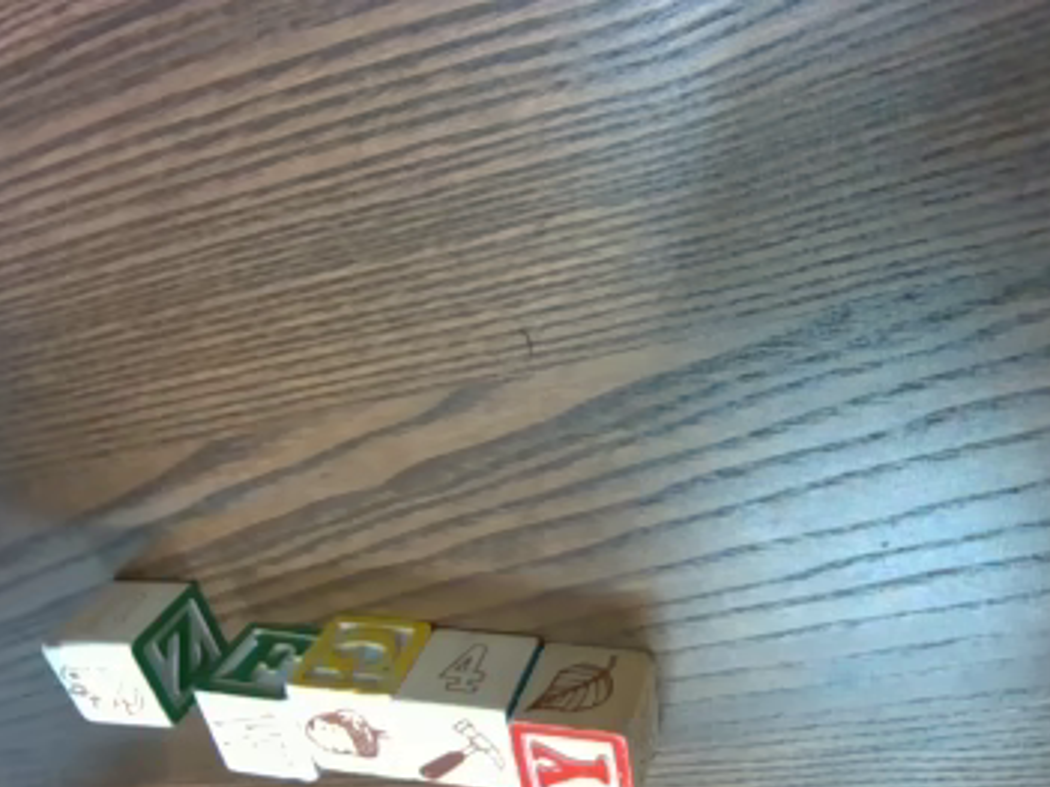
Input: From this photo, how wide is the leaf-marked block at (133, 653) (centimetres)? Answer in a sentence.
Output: The physical width of the leaf-marked block at (133, 653) comes out to 4.8 centimetres.
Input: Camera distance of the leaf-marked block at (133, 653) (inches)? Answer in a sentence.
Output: In this image, the depth of the leaf-marked block at (133, 653) is roughly 10.2 inches.
